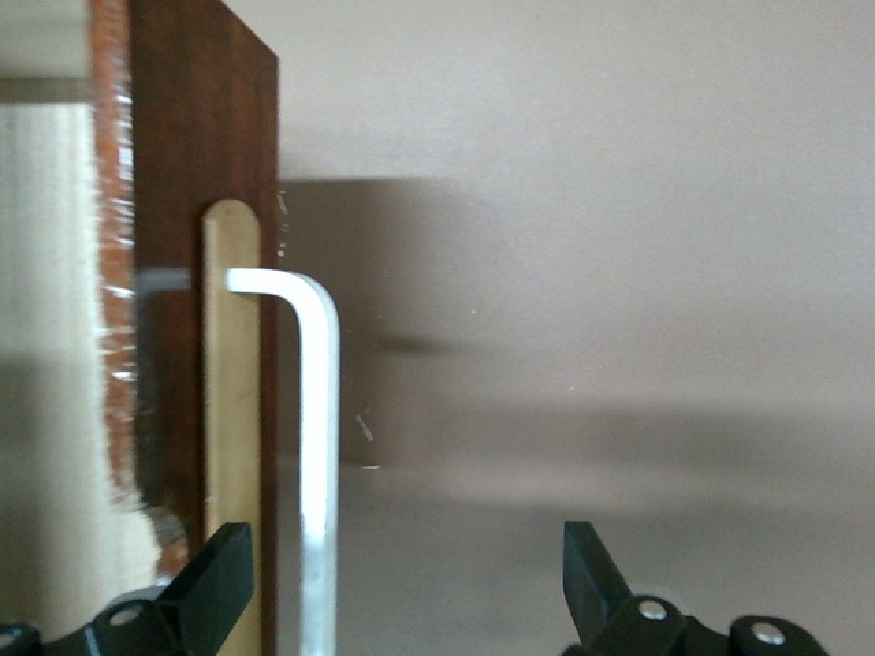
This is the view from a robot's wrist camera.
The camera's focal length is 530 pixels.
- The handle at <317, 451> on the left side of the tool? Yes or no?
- Yes
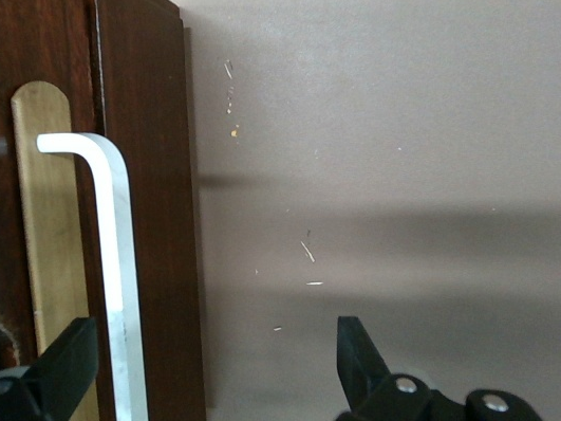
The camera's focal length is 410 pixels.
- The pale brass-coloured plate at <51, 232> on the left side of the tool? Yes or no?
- Yes
